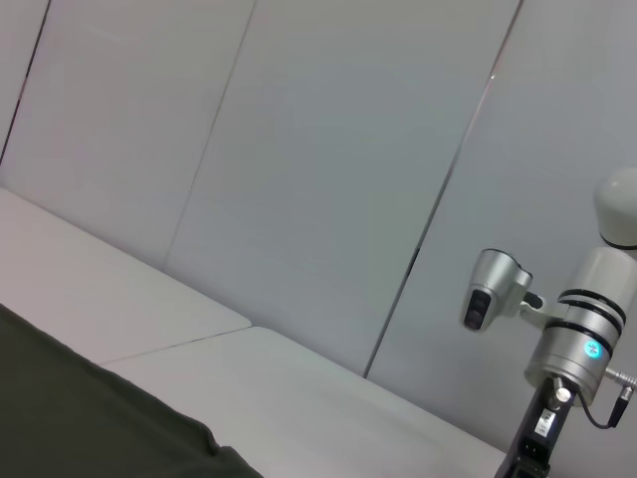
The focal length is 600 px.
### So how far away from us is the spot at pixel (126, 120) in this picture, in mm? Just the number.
1045

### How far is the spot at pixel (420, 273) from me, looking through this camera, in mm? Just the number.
863

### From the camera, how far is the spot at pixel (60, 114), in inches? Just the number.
43.1

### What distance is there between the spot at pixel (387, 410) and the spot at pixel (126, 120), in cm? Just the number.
64.7

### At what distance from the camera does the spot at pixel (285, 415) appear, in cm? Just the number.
66.3

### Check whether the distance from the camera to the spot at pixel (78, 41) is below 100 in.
yes

